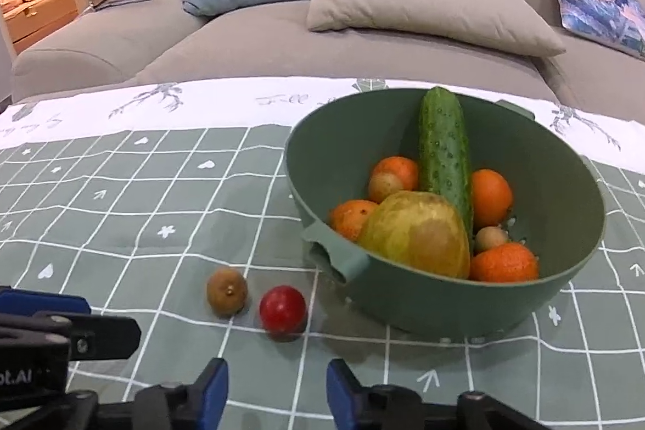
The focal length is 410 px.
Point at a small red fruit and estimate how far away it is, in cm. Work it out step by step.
Location: (282, 306)
Edges: (275, 287), (290, 333)
Size in pixels = sqrt((290 - 275)^2 + (333 - 287)^2) = 48 px
Real size ≈ 2.8 cm
Distance from the camera = focal length * real size / size in pixels = 410 * 2.8 / 48 = 23.9 cm
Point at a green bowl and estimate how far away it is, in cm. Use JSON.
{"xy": [331, 154], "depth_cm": 27.8}
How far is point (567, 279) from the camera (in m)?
0.158
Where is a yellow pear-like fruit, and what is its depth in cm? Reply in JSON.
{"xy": [414, 229], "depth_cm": 18.8}
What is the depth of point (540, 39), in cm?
49.9
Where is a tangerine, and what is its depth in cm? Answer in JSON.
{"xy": [493, 196], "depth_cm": 25.5}
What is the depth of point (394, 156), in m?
0.291
